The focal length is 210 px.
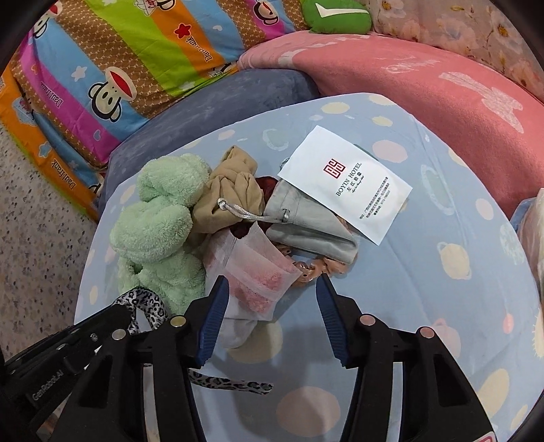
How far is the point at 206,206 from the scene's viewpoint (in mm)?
148

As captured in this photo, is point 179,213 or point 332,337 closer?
point 332,337

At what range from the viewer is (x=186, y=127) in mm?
481

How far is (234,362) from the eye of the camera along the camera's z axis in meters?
0.148

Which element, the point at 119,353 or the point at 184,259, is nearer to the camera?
the point at 119,353

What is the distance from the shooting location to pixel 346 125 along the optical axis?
0.896ft

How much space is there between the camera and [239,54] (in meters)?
0.702

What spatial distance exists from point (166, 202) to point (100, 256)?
294mm

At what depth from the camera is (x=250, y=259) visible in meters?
0.138

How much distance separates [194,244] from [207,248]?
0.016 metres

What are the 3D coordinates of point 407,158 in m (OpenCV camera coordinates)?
(0.164, -0.085, 0.211)

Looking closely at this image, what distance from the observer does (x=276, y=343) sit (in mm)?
150

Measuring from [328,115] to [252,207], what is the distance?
0.238m

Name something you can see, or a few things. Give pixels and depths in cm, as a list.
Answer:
- green fluffy towel (156, 231): 11.7 cm
- tan pouch (231, 190): 17.0 cm
- grey pouch (306, 220): 16.0 cm
- grey-blue cushion (217, 102): 54.5 cm
- white hotel envelope (347, 183): 17.5 cm
- pink blanket (425, 95): 25.3 cm

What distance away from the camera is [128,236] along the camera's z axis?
12.1 cm

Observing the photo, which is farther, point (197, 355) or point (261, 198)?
point (261, 198)

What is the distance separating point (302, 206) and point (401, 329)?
0.128 m

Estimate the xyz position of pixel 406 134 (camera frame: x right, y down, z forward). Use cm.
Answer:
(19.0, -13.4, 23.5)
